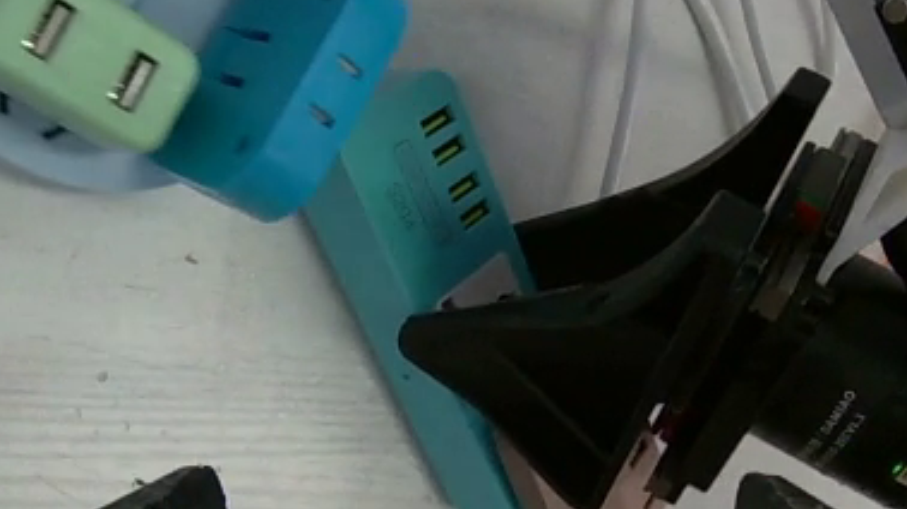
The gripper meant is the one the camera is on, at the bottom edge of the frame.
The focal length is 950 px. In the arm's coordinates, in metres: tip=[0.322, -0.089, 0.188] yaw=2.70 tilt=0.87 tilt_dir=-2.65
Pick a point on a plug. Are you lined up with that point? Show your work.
Plug: pixel (301, 49)
Going straight down, the gripper lands at: (174, 341)
Error right in the image ≈ 0.010 m
Error up in the image ≈ 0.077 m
Image right, in the arm's axes = (cos(yaw), sin(yaw)) = (cos(2.70), sin(2.70)) = (-0.904, 0.427)
Image up, in the arm's axes = (-sin(yaw), cos(yaw)) = (-0.427, -0.904)
Move = error right * image right + error up * image up = 0.010 * (-0.904, 0.427) + 0.077 * (-0.427, -0.904) = (-0.042, -0.065) m
Goal = tip + move = (0.322, -0.089) + (-0.042, -0.065) = (0.280, -0.154) m
Distance to move = sqrt((-0.042)^2 + (-0.065)^2) = 0.077 m
Lined up (within 0.02 m)? 0.077 >= 0.02, so no
